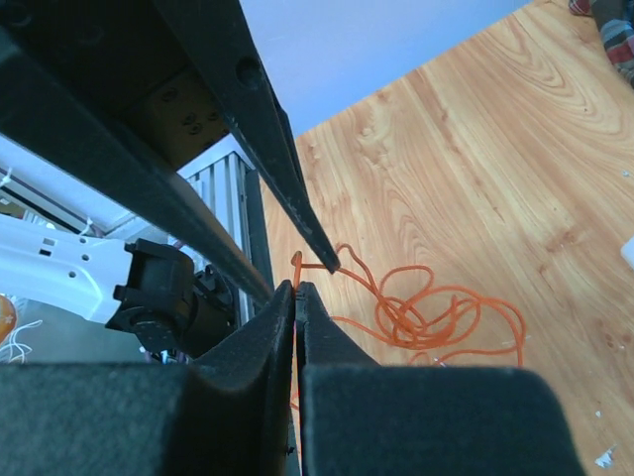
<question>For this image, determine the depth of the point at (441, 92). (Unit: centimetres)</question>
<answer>52.7 cm</answer>
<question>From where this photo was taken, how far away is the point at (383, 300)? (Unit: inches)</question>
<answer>16.4 in</answer>
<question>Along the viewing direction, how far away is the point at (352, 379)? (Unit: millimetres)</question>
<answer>33 mm</answer>
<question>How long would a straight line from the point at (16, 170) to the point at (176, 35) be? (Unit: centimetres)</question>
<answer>65.2 cm</answer>
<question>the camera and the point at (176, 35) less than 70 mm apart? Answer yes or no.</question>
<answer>no</answer>
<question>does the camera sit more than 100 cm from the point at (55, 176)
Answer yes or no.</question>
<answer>no</answer>
